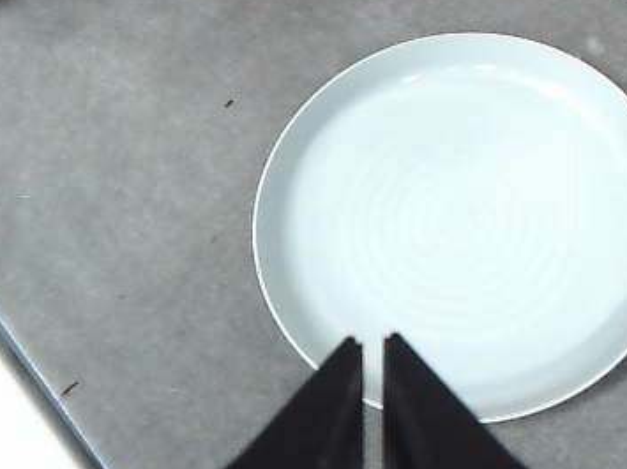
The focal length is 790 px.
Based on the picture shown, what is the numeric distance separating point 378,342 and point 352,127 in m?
0.108

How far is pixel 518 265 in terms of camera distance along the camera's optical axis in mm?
347

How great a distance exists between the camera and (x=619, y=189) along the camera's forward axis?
0.347 meters

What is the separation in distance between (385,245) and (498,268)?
0.052 m

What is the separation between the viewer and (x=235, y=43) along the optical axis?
0.433 metres

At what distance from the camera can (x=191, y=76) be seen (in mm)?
432

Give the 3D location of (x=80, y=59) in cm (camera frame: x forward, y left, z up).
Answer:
(45.5, 13.2, 10.0)

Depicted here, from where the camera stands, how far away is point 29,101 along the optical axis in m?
0.452

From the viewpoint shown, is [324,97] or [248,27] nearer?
[324,97]

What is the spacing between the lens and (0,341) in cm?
40.1

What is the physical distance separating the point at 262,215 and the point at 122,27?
164 millimetres

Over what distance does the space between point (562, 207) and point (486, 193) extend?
3.4 cm

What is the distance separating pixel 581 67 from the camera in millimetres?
359

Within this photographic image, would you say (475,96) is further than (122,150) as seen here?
No

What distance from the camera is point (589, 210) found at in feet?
1.139

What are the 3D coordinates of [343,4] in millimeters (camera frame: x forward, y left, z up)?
(426, -16, 126)

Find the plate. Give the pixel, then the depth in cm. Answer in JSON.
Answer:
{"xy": [465, 219], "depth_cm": 36.0}

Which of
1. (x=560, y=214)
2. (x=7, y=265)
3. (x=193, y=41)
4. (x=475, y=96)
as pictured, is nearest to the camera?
(x=560, y=214)
